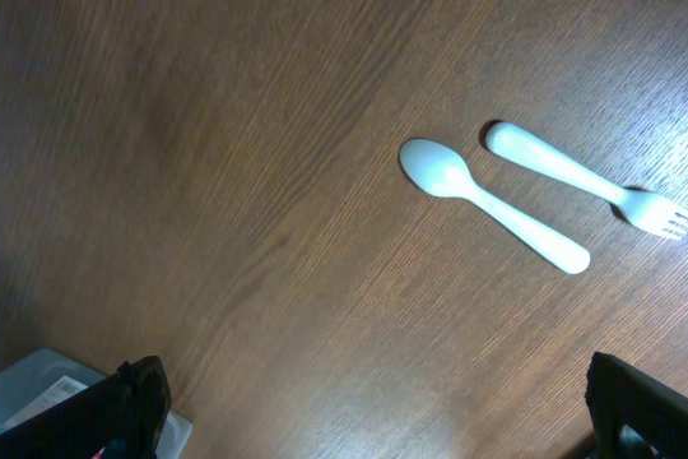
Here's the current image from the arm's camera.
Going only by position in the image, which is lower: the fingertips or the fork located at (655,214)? The fingertips are lower in the image.
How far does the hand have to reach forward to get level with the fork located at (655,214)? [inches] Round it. Looks like 7 in.
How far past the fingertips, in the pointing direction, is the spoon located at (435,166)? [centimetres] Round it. The spoon located at (435,166) is 20 cm ahead.
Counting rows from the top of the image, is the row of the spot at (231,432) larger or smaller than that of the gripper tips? The row number is larger for the spot at (231,432).
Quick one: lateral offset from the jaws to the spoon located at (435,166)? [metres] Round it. Approximately 0.04 m right.
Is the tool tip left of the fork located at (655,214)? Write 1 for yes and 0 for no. 1
